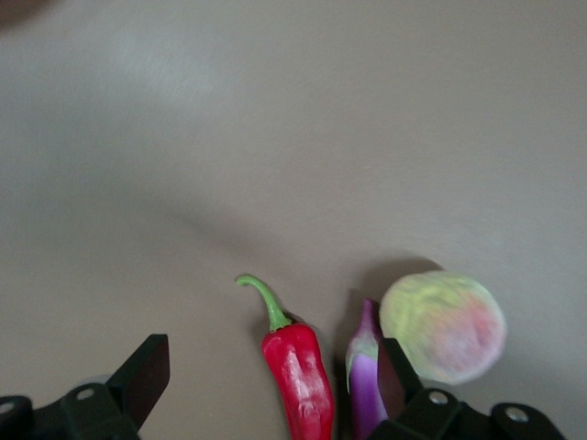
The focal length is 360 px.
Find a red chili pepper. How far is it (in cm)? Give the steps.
Pixel: (290, 346)
Opposite edges: (268, 364), (319, 346)
Apparent size = √((319 − 268)² + (364 − 346)²) = 54 px
Real size ≈ 4.0 cm
Depth = focal length × real size / apparent size = 360 × 4.0 / 54 = 26.7 cm
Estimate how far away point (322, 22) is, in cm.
26.5
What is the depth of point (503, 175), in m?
0.27
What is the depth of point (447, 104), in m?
0.27
